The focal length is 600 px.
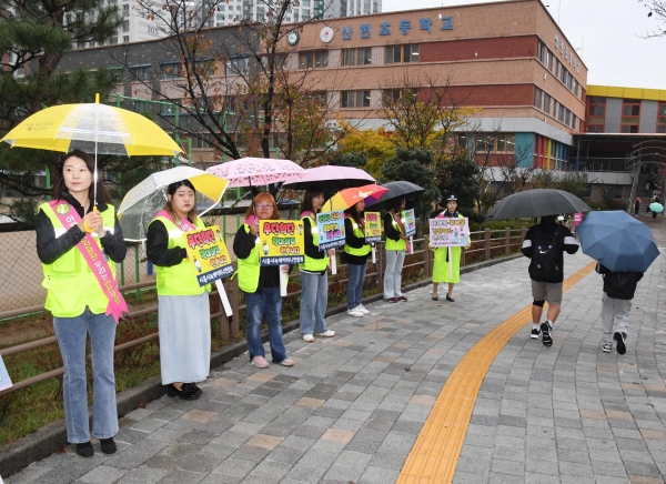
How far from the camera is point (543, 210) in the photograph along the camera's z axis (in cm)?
682

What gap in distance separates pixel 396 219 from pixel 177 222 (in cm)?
531

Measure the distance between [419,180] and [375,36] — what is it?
107ft

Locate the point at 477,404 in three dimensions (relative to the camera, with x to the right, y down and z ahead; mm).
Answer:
(1230, 1380, 5109)

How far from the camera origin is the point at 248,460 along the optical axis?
393 centimetres

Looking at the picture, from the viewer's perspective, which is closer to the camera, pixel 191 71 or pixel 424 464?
pixel 424 464

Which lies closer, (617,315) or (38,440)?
(38,440)

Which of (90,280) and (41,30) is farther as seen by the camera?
(41,30)

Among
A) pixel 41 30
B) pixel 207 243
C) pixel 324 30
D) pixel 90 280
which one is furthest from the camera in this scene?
pixel 324 30

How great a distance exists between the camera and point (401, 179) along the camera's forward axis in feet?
50.9

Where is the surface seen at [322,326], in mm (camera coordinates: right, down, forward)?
(-128, 1033, 7324)

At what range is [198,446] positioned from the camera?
13.5ft

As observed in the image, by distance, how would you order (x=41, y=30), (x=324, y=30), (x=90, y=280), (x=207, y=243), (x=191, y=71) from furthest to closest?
(x=324, y=30) > (x=191, y=71) > (x=41, y=30) > (x=207, y=243) > (x=90, y=280)

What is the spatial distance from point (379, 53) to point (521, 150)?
1306 cm

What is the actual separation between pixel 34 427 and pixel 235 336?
284 centimetres

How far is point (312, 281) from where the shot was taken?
6.96m

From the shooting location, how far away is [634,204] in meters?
45.7

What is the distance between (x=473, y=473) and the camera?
3.83 metres

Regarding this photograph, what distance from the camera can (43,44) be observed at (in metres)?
6.64

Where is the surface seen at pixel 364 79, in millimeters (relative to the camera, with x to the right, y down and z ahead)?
(2373, -12199, 45156)

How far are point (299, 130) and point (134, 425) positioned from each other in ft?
18.4

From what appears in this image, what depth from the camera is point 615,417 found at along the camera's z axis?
16.1 ft

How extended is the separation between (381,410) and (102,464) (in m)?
2.15
